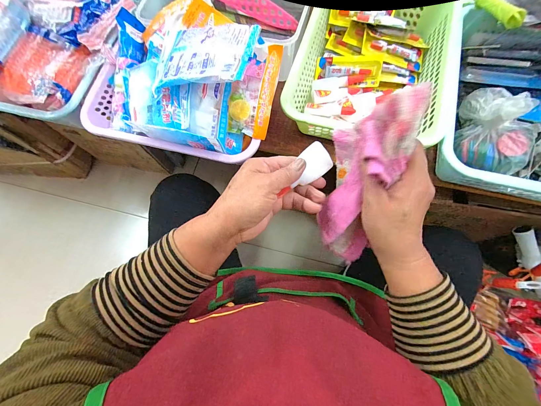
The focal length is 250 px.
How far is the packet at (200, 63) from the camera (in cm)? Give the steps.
Endpoints: (154, 93), (260, 27)
Real size ≈ 18.4 cm
Size in pixels = √((260 - 154)² + (93 - 27)²) = 125 px
Depth = focal length × real size / size in pixels = 250 × 18.4 / 125 = 36.8 cm
